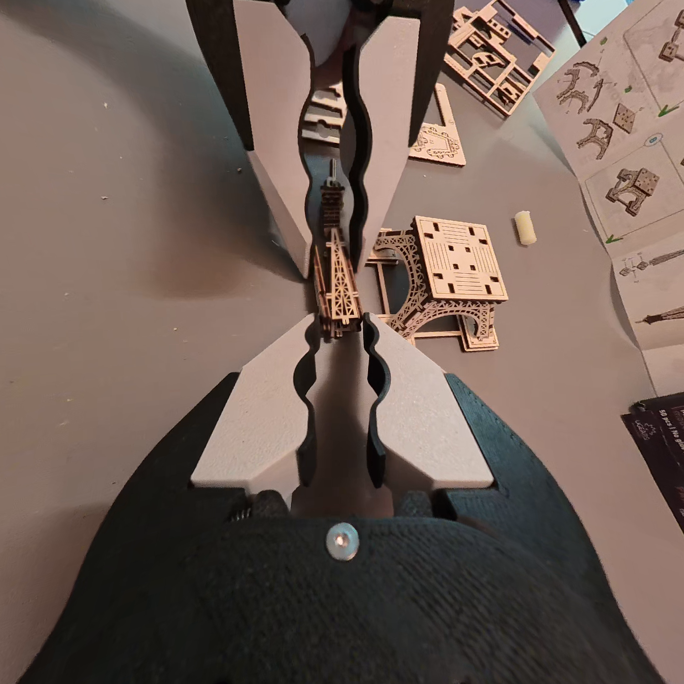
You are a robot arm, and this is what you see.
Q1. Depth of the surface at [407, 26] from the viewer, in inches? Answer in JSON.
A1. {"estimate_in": 4.3}

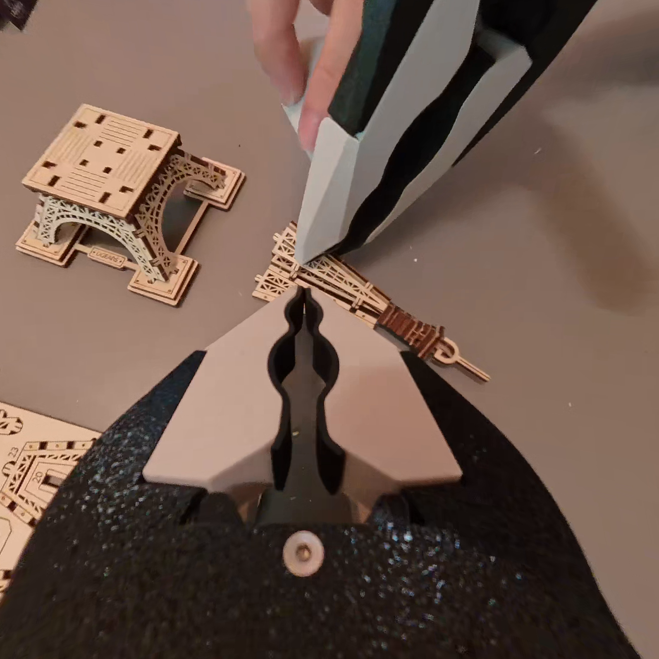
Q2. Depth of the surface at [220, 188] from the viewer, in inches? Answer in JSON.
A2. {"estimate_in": 6.7}

